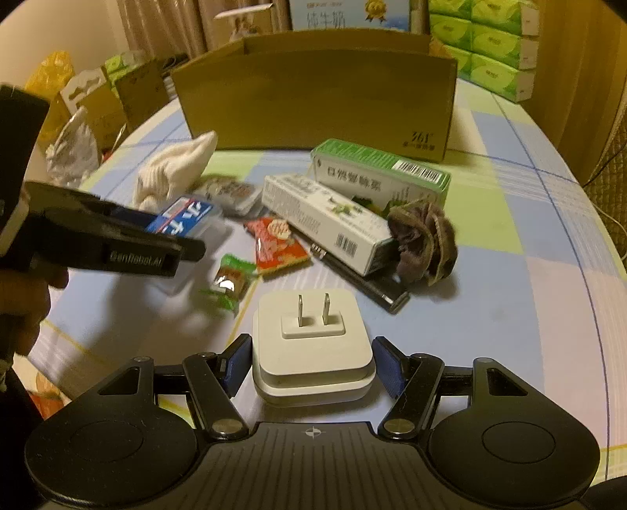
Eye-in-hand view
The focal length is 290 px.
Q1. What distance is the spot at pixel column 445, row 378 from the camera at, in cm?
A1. It's roughly 8.5cm from the lens.

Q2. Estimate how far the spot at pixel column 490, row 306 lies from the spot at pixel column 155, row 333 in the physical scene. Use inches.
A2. Close to 10.2in.

